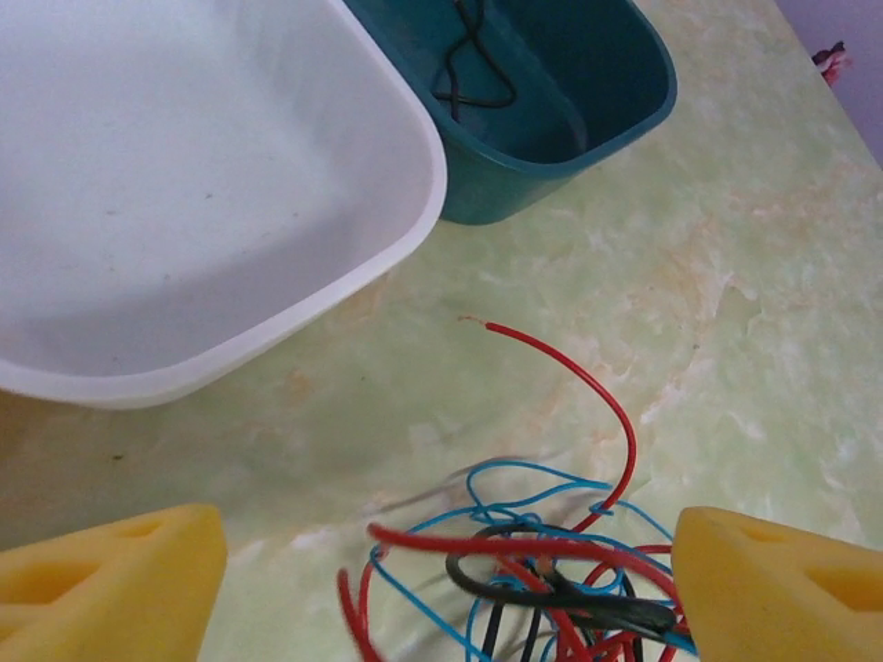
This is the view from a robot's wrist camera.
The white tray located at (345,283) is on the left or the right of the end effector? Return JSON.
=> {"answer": "left"}
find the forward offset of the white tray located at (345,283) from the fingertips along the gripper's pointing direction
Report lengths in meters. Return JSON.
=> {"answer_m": 0.080}
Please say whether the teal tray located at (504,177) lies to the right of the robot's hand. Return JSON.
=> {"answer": true}
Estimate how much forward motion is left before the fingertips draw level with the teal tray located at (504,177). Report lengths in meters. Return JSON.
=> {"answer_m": 0.150}
